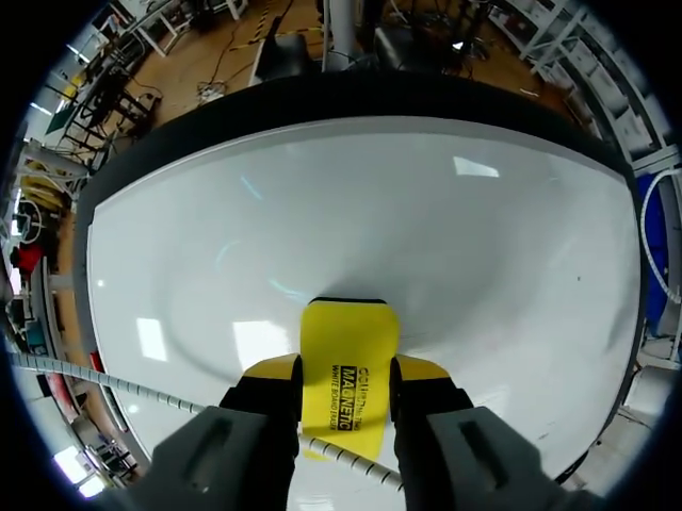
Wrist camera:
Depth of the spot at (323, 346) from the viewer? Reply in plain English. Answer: That's 9.9cm.
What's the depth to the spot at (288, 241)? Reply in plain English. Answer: 13.6cm from the camera.
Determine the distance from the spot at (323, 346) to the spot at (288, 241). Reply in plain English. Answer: Somewhere around 6.8cm.
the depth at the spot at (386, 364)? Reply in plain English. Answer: I'd say 9.7cm.
